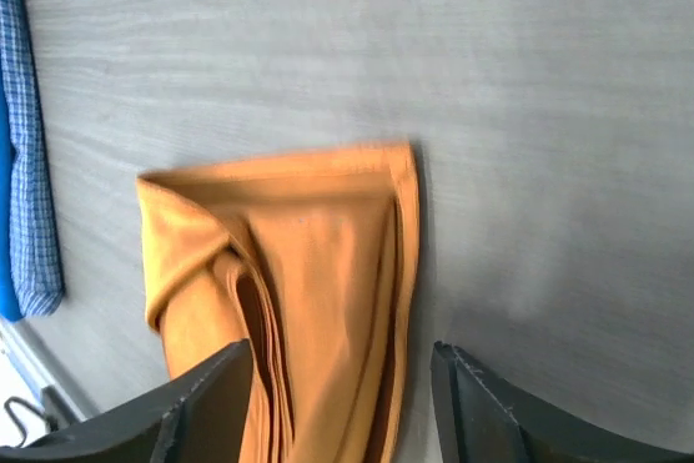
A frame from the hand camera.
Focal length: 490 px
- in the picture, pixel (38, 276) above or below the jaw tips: above
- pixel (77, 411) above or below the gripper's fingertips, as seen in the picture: below
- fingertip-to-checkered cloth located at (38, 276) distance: 13.9 inches
